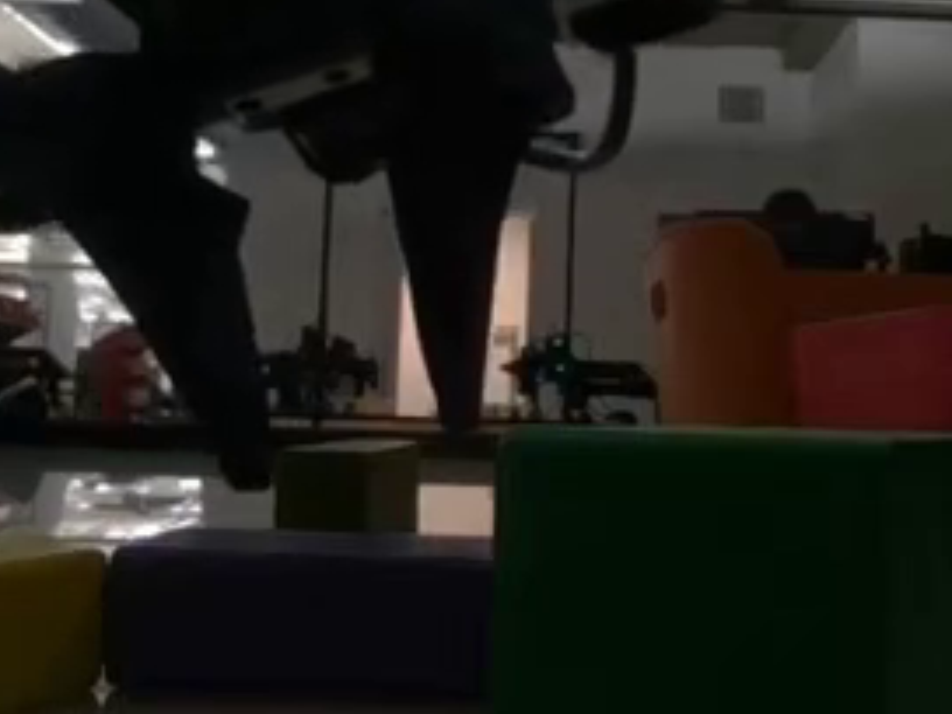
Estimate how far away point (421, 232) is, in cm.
21.2
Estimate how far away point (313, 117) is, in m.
0.30
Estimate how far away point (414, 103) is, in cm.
20.8
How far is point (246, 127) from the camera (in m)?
0.31
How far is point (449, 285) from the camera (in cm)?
21.3
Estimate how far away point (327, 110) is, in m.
0.30
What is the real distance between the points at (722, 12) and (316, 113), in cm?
11.3
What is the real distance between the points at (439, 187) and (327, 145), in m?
0.11
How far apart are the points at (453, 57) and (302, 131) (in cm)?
11.0
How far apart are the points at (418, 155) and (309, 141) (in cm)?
10.7
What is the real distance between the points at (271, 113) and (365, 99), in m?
0.03
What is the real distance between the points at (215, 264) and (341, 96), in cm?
7.0
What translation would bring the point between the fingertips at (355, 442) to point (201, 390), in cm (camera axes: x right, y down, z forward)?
-3.0, -1.1, -0.3
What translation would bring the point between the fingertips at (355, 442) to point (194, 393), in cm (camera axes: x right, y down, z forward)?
-3.1, -1.0, -0.3
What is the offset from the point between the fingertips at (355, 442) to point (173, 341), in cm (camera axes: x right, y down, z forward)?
-3.5, -2.0, -0.4
